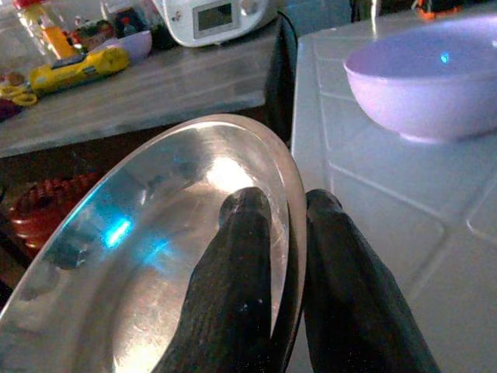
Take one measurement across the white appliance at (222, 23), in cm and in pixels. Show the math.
Physical size ≈ 24.7 cm
Endpoints: (166, 23), (265, 23)
Size in pixels = 265 − 166 = 99 px
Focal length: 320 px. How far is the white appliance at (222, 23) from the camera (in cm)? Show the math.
Depth = focal length × physical size ÷ size in pixels = 320 × 24.7 ÷ 99 = 79.8 cm
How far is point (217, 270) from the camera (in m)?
0.065
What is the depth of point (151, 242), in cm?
18.0
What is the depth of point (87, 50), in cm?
97.5
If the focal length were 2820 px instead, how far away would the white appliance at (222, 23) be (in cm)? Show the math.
Depth = focal length × physical size ÷ size in pixels = 2820 × 24.7 ÷ 99 = 703.6 cm
